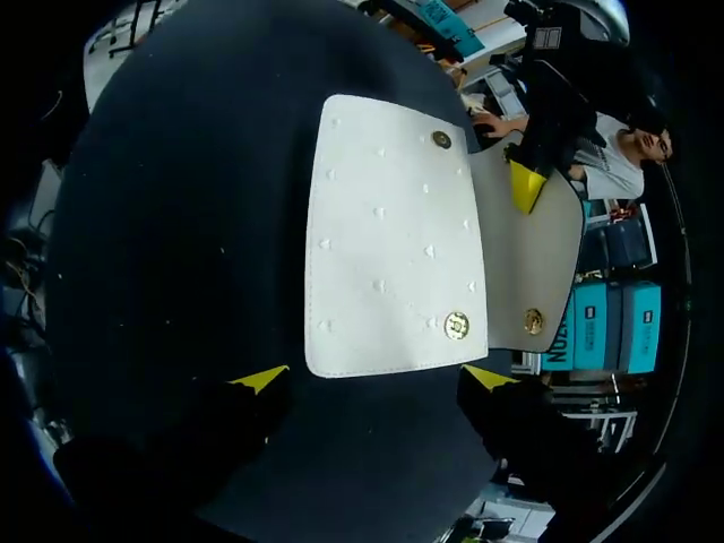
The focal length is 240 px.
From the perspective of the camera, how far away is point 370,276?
0.463ft

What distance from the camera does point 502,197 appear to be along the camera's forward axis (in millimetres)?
173

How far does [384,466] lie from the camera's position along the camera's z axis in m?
0.203

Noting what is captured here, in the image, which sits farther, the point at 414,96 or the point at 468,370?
the point at 414,96

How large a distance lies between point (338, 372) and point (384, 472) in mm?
178

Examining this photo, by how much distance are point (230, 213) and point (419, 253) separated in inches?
5.33

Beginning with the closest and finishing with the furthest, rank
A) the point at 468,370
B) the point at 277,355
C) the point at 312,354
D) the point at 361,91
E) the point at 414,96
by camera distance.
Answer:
1. the point at 468,370
2. the point at 312,354
3. the point at 277,355
4. the point at 361,91
5. the point at 414,96

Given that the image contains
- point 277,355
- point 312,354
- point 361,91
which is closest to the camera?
point 312,354

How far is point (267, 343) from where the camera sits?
153mm

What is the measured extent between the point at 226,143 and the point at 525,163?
0.734 feet

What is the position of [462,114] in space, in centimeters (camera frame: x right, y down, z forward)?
(22.4, -42.5, 47.6)

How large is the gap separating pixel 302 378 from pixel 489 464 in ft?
1.774

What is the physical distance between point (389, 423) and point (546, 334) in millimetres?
174

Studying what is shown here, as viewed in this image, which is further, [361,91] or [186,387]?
[361,91]

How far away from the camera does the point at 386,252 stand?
146mm

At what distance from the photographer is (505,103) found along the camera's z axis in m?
2.064

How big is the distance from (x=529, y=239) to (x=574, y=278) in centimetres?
5.0

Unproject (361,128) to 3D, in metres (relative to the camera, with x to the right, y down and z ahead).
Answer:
(-0.010, -0.111, 0.149)

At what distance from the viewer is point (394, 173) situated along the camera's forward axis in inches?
6.05

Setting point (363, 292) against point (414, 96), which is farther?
point (414, 96)

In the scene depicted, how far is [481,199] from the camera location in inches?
7.59

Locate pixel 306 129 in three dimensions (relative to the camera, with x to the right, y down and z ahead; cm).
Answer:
(-6.5, -14.3, 18.8)

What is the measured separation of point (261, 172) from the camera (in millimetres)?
160
